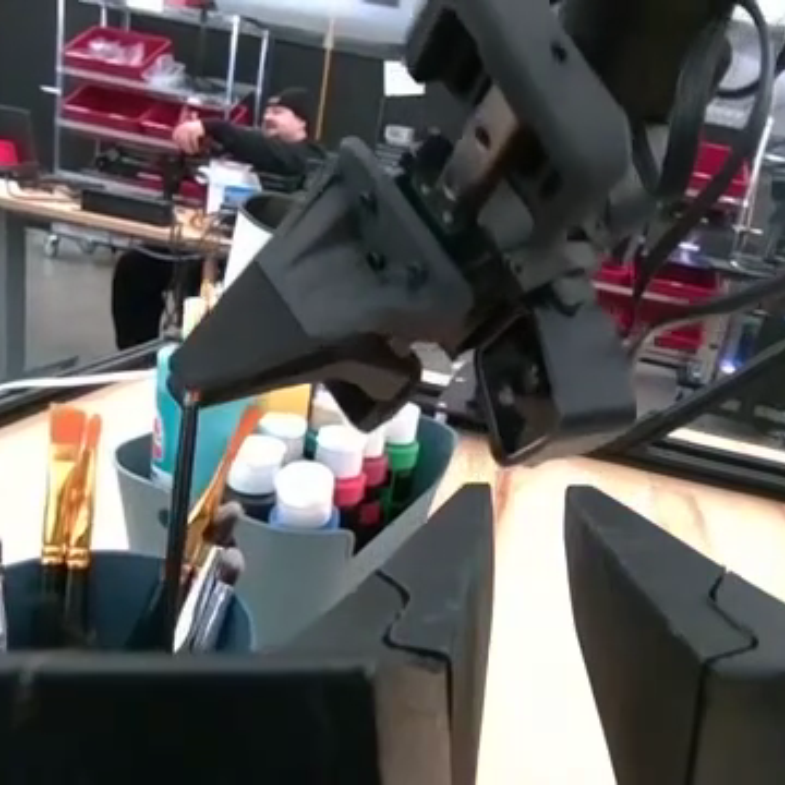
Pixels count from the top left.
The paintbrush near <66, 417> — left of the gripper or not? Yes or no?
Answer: Yes.
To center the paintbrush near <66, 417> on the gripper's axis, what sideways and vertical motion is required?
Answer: 0.129 m left, then 0.020 m down.
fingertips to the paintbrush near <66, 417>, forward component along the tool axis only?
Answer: 0.095 m.
